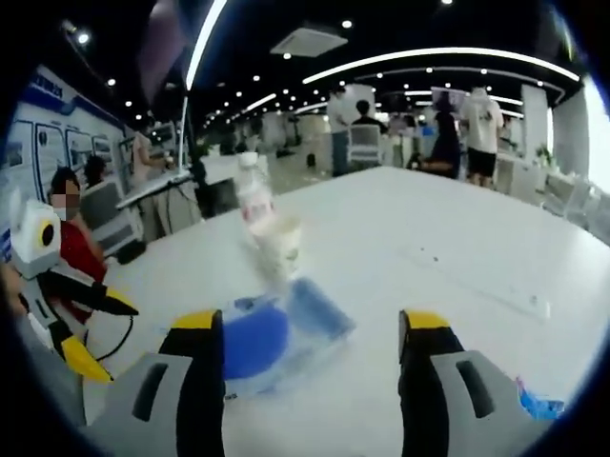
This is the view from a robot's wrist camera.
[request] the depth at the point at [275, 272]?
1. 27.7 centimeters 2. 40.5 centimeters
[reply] 1. 27.7 centimeters
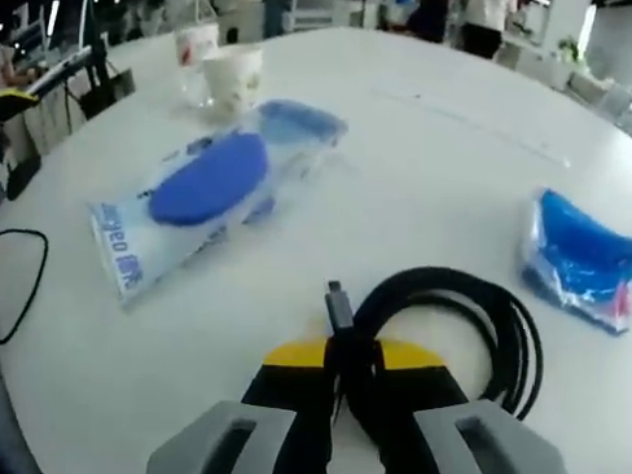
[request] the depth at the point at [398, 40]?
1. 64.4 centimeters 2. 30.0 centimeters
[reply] 1. 64.4 centimeters
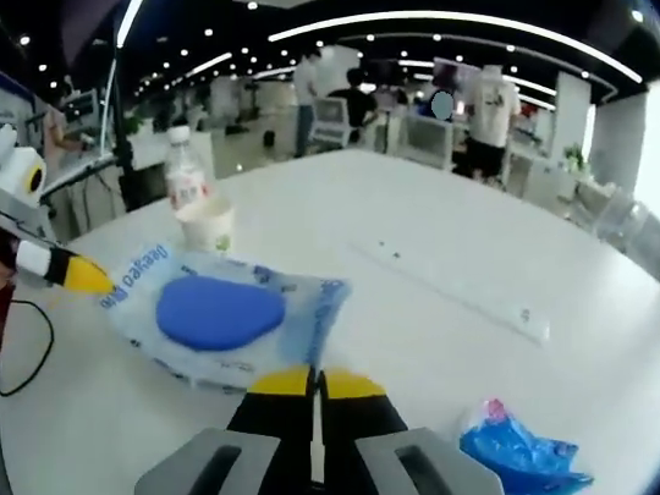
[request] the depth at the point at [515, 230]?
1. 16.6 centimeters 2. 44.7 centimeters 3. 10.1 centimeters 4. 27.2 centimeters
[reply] 2. 44.7 centimeters
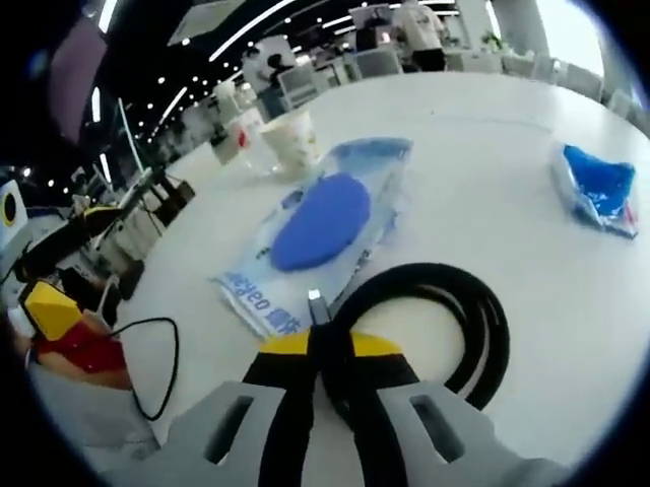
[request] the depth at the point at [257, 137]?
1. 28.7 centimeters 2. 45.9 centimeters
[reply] 1. 28.7 centimeters
